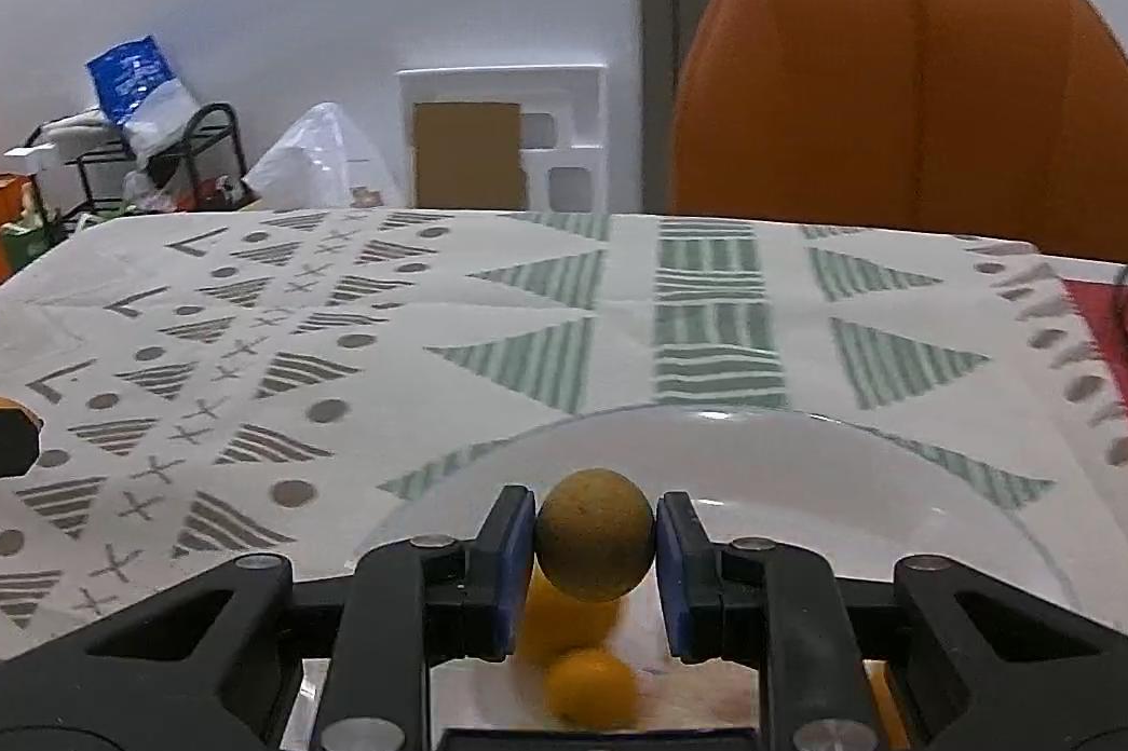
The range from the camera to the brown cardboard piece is 173.3 cm.
